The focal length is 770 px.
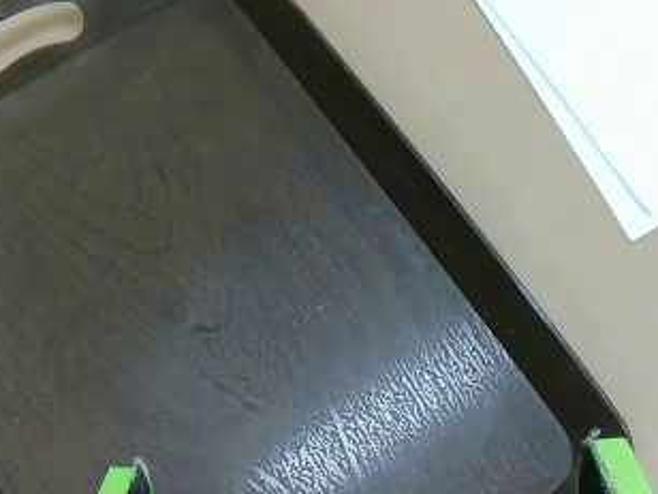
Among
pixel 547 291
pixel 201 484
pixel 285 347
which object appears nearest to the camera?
pixel 201 484

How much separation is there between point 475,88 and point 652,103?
120mm

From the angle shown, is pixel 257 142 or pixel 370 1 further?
pixel 370 1

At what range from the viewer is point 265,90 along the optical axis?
42.5 centimetres

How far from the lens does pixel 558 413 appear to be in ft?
1.25

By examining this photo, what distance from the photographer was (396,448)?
0.37 meters

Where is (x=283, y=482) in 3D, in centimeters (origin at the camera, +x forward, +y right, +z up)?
(36.0, -2.2, -11.3)

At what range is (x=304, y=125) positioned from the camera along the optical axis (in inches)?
16.54

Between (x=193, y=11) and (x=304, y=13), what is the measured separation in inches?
2.75

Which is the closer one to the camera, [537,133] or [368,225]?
[368,225]

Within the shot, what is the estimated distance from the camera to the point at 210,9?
0.44 metres

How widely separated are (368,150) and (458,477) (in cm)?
17.6

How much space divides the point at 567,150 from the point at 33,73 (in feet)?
1.03

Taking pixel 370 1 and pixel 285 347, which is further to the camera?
pixel 370 1

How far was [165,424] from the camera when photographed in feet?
1.19

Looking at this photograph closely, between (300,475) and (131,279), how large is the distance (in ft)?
0.42

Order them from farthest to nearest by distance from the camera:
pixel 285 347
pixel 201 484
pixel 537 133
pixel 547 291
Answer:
pixel 537 133
pixel 547 291
pixel 285 347
pixel 201 484

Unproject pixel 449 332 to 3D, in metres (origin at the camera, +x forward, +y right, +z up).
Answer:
(0.391, 0.062, -0.044)

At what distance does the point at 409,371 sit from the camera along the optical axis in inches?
15.08

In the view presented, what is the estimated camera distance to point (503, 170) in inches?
16.97

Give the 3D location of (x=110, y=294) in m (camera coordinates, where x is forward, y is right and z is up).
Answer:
(0.380, -0.111, -0.024)

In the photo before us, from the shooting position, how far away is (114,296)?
380mm

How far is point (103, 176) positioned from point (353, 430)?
0.609 feet
